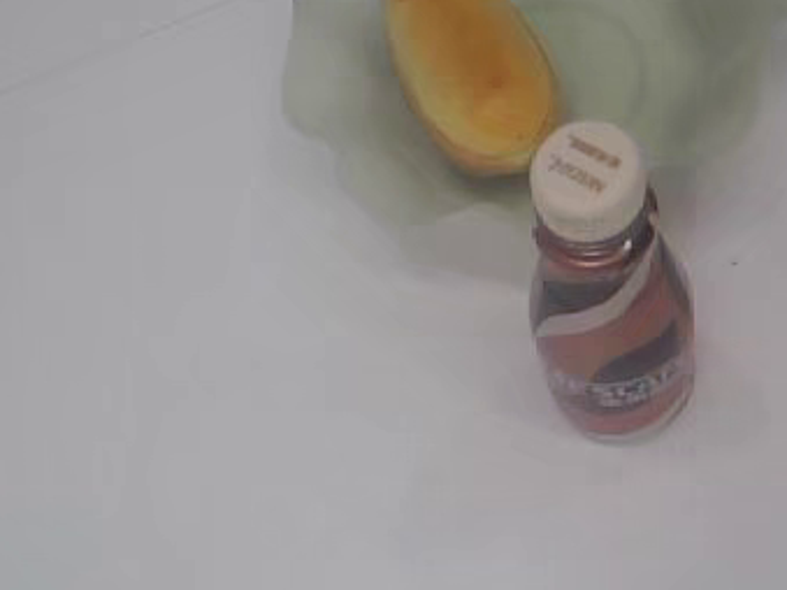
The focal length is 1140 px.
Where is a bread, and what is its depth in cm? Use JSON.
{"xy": [474, 70], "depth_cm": 46.7}
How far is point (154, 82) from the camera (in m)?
0.59
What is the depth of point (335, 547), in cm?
47.7
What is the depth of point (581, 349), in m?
0.39
